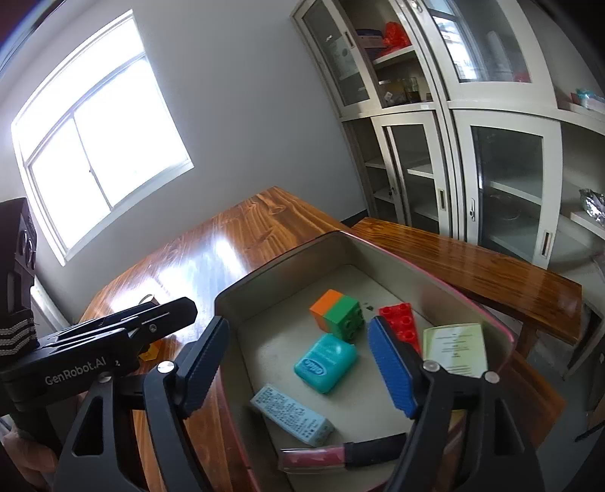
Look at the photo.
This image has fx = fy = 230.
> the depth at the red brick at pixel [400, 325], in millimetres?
181 millimetres
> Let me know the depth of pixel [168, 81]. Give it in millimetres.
925 millimetres
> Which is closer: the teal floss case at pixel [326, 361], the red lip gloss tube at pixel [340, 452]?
The red lip gloss tube
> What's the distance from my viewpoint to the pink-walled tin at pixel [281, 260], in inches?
11.2 inches
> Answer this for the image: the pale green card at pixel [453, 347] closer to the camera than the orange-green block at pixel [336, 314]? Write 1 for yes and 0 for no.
1
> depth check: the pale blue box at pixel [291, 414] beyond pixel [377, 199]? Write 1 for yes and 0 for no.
0
